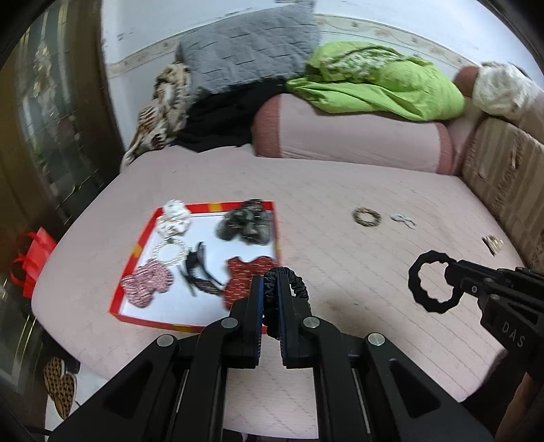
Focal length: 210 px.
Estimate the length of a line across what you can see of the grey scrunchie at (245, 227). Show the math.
Physical size: about 7.8 cm
Edge pixels: (243, 242), (245, 200)
Size in pixels = sqrt((245 - 243)^2 + (242 - 200)^2) = 42 px
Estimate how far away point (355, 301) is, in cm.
28.3
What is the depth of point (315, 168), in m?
0.610
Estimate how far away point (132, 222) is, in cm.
43.8
